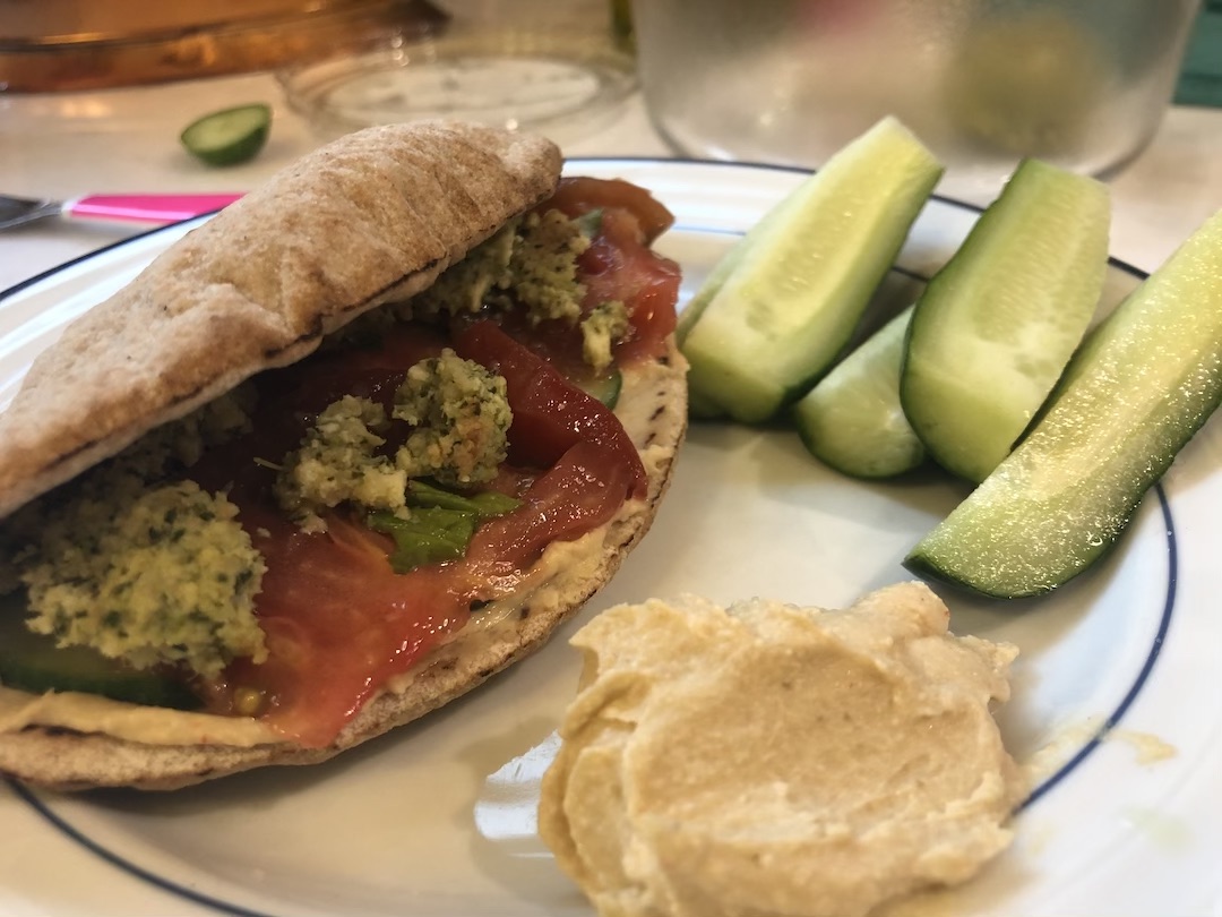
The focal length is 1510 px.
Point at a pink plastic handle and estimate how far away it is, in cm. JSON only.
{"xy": [147, 207], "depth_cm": 46.6}
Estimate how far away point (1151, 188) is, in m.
0.48
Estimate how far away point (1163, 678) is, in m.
0.28
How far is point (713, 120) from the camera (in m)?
0.51
